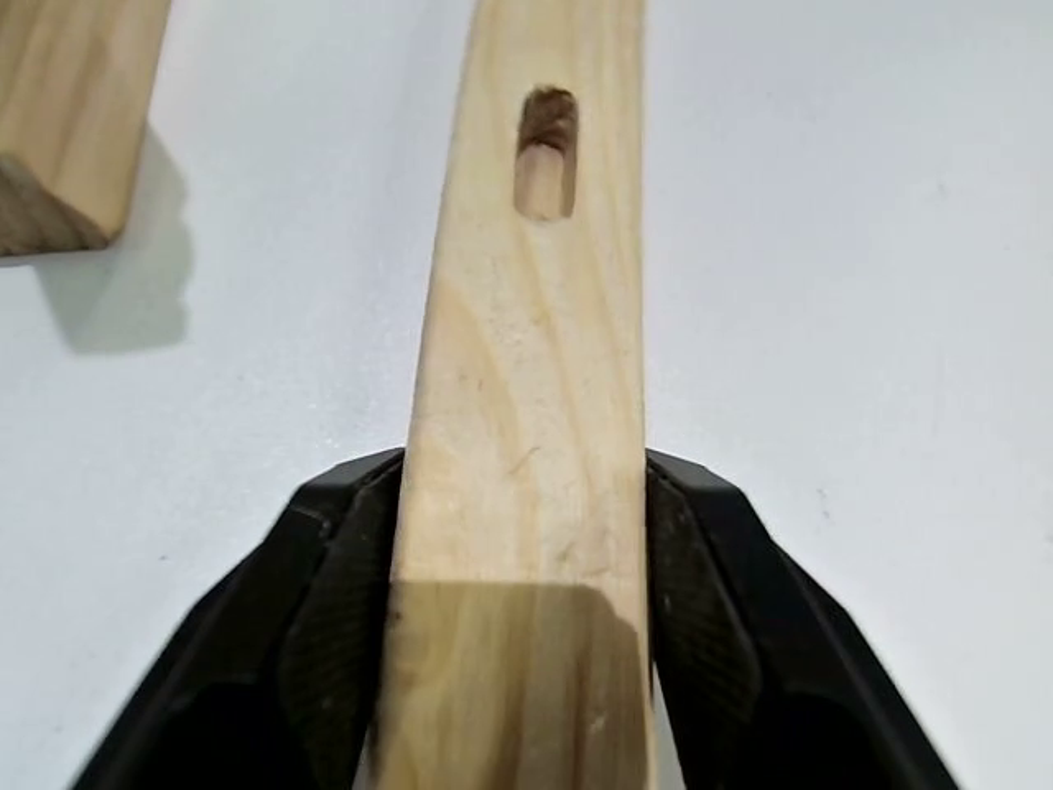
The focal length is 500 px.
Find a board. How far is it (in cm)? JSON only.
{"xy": [517, 682], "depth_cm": 6.9}
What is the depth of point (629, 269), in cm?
9.4
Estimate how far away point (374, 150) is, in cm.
12.7
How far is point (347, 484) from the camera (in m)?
0.07
